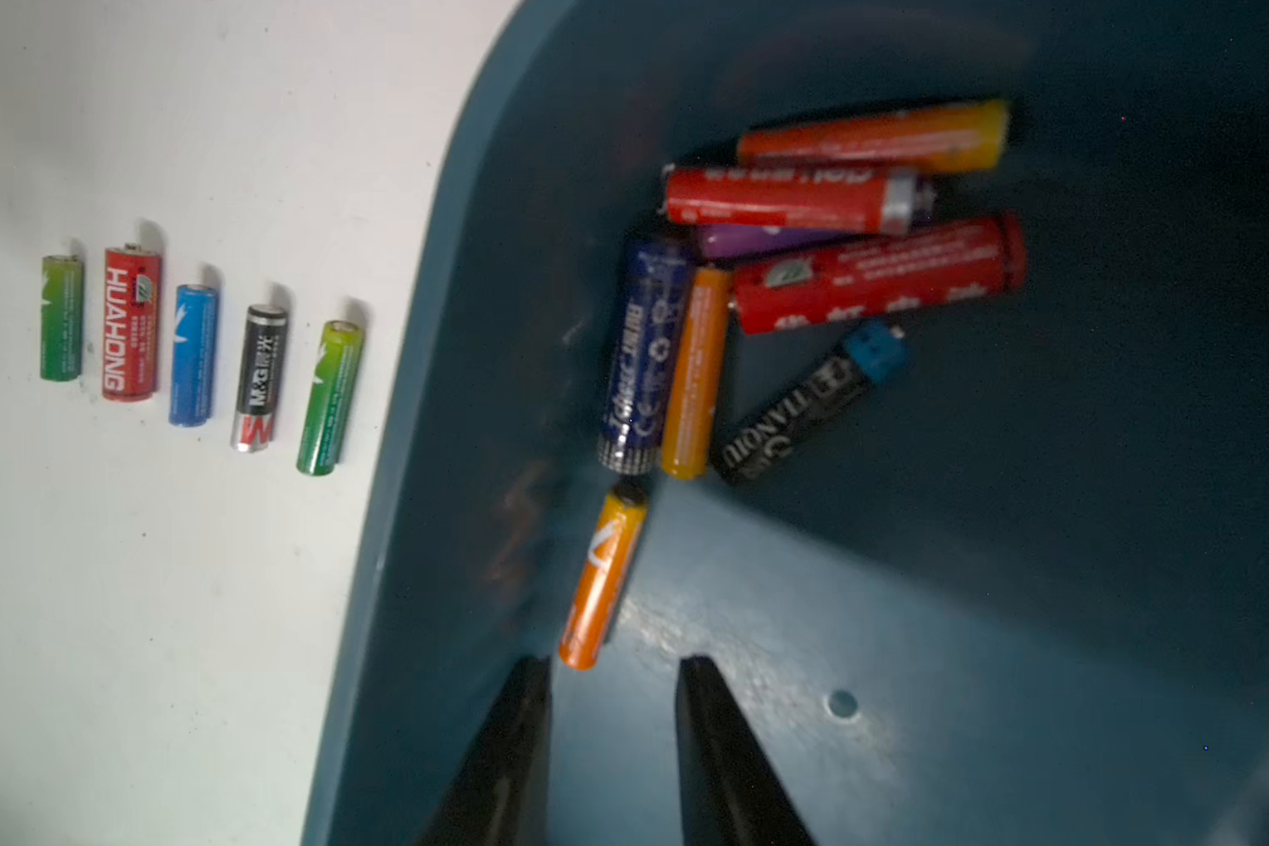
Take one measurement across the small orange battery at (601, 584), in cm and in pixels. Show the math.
Actual size: about 4.7 cm
Edge pixels: (573, 669), (634, 484)
Apparent size = sqrt((634 - 573)^2 + (669 - 484)^2) = 195 px
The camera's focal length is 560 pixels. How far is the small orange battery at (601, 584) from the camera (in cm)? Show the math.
Depth = focal length * actual size / apparent size = 560 * 4.7 / 195 = 13.5 cm
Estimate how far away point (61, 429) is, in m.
0.21
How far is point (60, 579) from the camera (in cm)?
22.1
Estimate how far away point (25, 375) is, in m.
0.21
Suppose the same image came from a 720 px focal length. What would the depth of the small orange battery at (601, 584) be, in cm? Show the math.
Depth = focal length * actual size / apparent size = 720 * 4.7 / 195 = 17.4 cm
